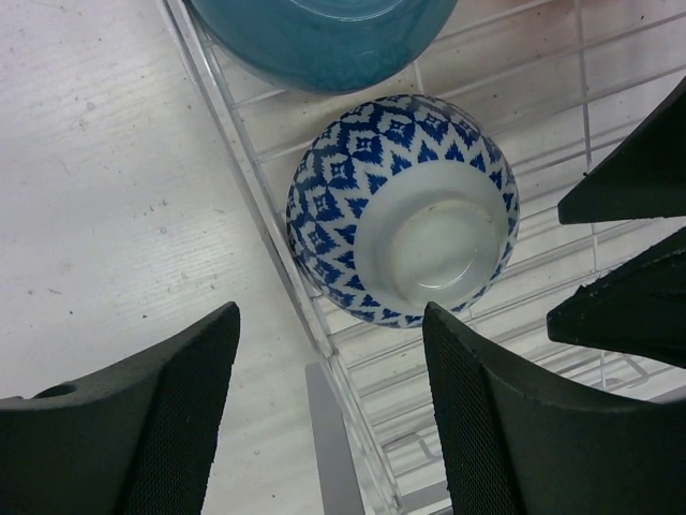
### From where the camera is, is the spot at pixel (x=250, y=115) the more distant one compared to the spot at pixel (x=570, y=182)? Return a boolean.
false

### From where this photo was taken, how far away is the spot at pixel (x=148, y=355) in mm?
I'd say 98 mm.

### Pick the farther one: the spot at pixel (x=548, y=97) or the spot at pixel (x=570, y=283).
It would be the spot at pixel (x=570, y=283).

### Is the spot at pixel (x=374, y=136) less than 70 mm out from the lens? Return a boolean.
false

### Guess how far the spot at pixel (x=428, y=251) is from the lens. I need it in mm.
It's roughly 162 mm from the lens.

